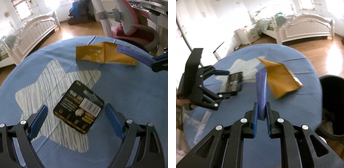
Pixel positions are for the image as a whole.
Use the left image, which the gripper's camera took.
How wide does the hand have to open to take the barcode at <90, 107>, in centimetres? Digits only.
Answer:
1.6
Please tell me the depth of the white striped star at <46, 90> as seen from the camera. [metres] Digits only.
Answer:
0.161
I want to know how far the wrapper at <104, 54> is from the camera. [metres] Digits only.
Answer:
0.146
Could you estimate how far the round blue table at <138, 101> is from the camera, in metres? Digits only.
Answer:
0.106
